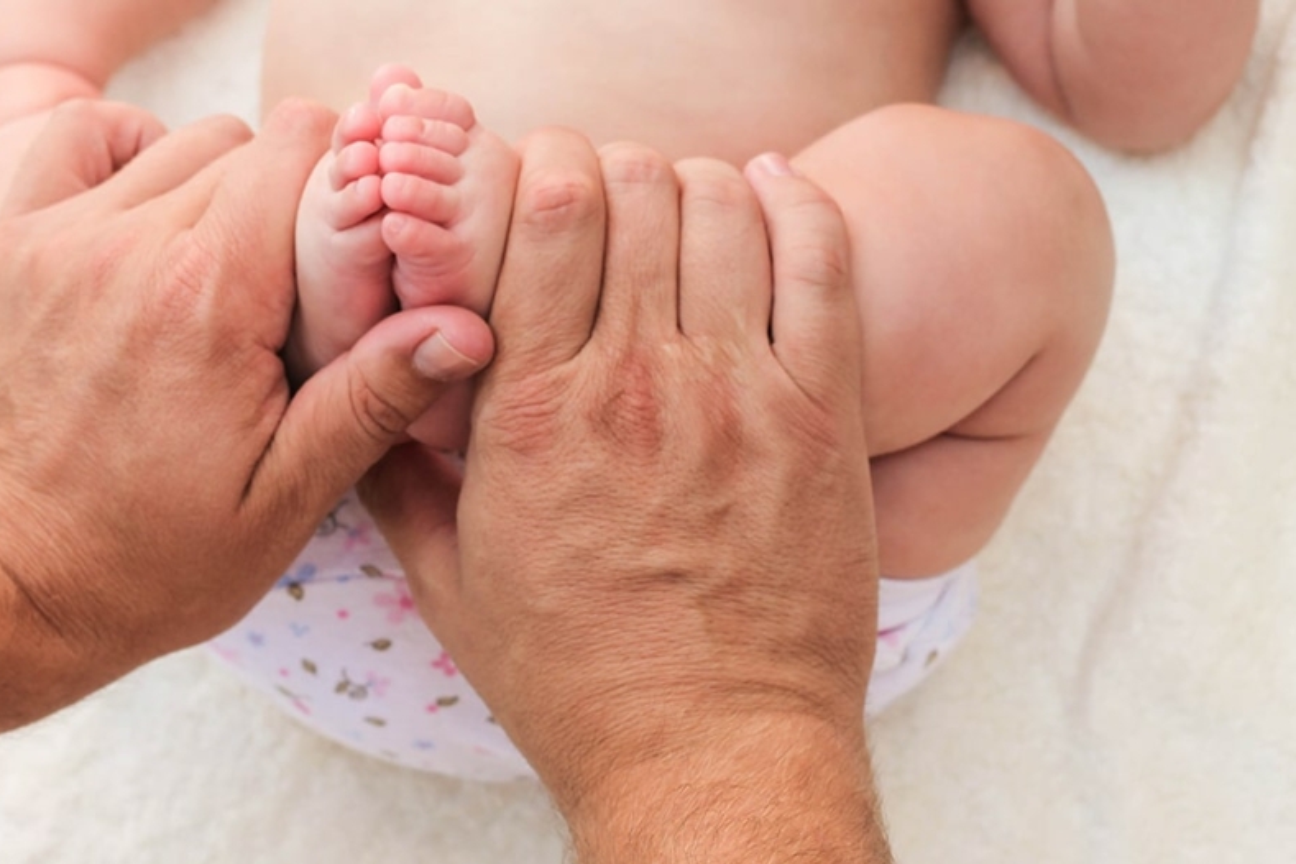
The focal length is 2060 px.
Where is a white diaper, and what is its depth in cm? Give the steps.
Location: (421, 692)
Opposite edges: (217, 652), (966, 626)
Span in pixels = √((966 − 217)² + (652 − 626)²) = 749 px
Actual span ≈ 18.5 cm
Distance = focal length × actual span ÷ span in pixels = 2060 × 18.5 ÷ 749 = 50.9 cm
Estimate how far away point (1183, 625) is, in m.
0.563
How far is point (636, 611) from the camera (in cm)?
41.6
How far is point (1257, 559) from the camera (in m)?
0.561
